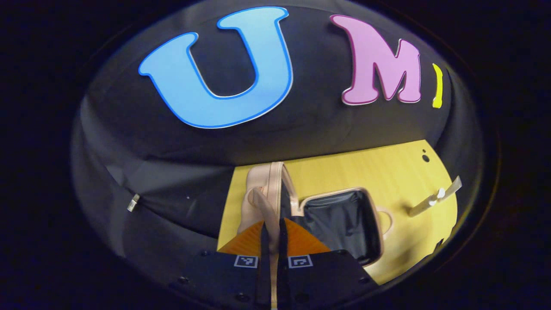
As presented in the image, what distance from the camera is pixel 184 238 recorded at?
47.2cm

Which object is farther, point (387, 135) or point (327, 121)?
point (387, 135)

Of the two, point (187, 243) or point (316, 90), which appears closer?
point (316, 90)

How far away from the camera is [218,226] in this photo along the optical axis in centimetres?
66.5

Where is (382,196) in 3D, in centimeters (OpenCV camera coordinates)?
(39.8, 16.9, 40.0)

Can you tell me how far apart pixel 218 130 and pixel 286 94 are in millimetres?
211

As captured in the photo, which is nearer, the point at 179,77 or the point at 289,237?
the point at 289,237

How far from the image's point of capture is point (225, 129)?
0.351 m

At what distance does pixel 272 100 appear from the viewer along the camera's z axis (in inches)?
10.89

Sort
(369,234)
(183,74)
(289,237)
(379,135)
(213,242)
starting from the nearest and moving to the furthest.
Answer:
(289,237), (183,74), (369,234), (379,135), (213,242)

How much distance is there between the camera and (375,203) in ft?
1.291

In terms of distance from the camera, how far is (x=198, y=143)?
38.9 centimetres

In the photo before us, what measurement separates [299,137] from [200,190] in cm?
55.9

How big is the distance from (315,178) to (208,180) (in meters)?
0.497

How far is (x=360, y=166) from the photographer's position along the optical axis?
51.9 cm

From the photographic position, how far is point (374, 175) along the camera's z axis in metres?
0.474

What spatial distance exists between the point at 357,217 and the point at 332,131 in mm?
323

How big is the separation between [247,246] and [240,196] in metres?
0.493

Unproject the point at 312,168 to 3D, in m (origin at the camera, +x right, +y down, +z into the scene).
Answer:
(0.142, 0.049, 0.575)

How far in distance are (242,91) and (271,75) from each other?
69mm

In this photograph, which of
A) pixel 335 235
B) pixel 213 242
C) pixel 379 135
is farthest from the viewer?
pixel 213 242

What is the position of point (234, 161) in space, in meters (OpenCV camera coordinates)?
(-0.183, 0.016, 0.566)

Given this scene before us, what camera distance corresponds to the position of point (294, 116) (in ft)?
1.091
